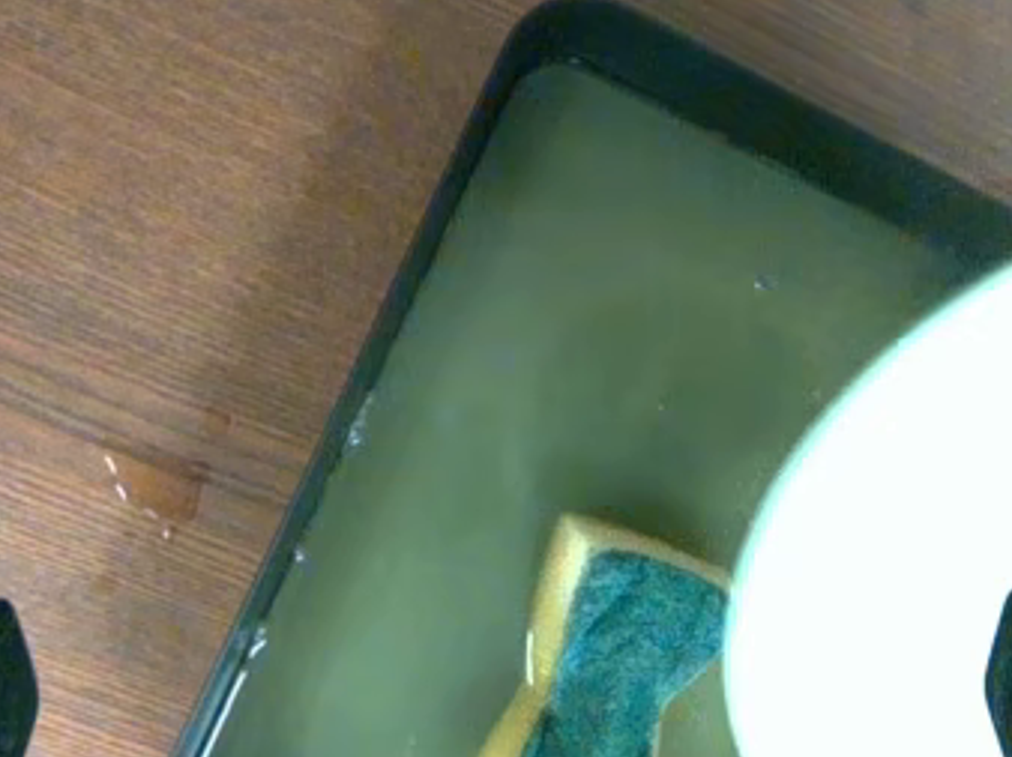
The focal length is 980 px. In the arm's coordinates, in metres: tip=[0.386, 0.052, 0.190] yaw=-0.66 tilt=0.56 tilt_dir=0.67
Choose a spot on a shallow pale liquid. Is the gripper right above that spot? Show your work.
Shallow pale liquid: pixel (666, 297)
Going straight down, the gripper lands at: (414, 471)
Error right in the image ≈ 0.077 m
Error up in the image ≈ 0.054 m
Image right, in the arm's axes = (cos(yaw), sin(yaw)) = (cos(-0.66), sin(-0.66)) = (0.790, -0.613)
Image up, in the arm's axes = (-sin(yaw), cos(yaw)) = (0.613, 0.790)
Move = error right × image right + error up × image up = 0.077 × (0.790, -0.613) + 0.054 × (0.613, 0.790) = (0.094, -0.005) m
Goal = tip + move = (0.386, 0.052) + (0.094, -0.005) = (0.480, 0.047) m
Length of the move = √(0.094² + (-0.005)²) = 0.094 m
Lined up (within 0.02 m)? 0.094 ≥ 0.02, so no
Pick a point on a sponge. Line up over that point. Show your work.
Sponge: pixel (630, 599)
Going straight down, the gripper lands at: (414, 471)
Error right in the image ≈ 0.059 m
Error up in the image ≈ -0.034 m
Image right, in the arm's axes = (cos(yaw), sin(yaw)) = (cos(-0.66), sin(-0.66)) = (0.790, -0.613)
Image up, in the arm's axes = (-sin(yaw), cos(yaw)) = (0.613, 0.790)
Move = error right × image right + error up × image up = 0.059 × (0.790, -0.613) + (-0.034) × (0.613, 0.790) = (0.026, -0.063) m
Goal = tip + move = (0.386, 0.052) + (0.026, -0.063) = (0.412, -0.011) m
Length of the move = √(0.026² + (-0.063)²) = 0.068 m
Lined up to begin with (within 0.02 m)? 0.068 ≥ 0.02, so no
